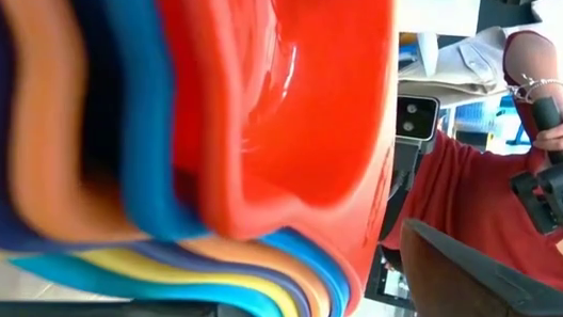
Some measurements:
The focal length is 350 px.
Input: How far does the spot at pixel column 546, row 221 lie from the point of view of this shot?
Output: 0.426 m
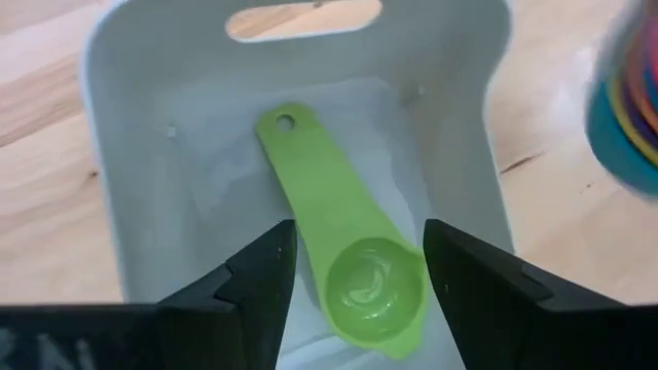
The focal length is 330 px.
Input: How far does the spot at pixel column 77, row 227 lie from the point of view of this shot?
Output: 0.152 m
